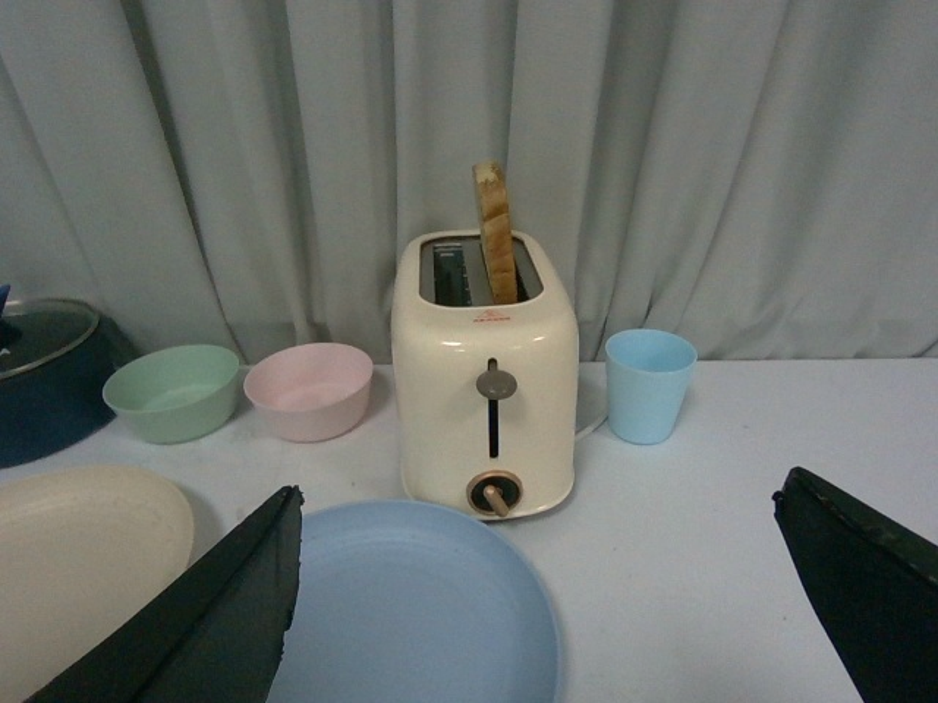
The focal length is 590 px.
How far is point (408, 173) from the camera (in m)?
0.49
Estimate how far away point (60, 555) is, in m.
0.41
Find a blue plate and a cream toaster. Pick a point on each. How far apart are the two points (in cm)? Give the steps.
Blue plate: pixel (421, 607), depth ≈ 37.4 cm
Cream toaster: pixel (484, 369), depth ≈ 36.9 cm
Offset across the image ≈ 15.8 cm
Depth offset = 37.4 − 36.9 = 0.5 cm
Total distance = √(offset across the image² + depth offset²) = √(15.8² + 0.5²) = 15.8 cm
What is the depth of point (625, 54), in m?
0.46
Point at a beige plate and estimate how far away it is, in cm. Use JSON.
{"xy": [95, 538], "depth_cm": 42.7}
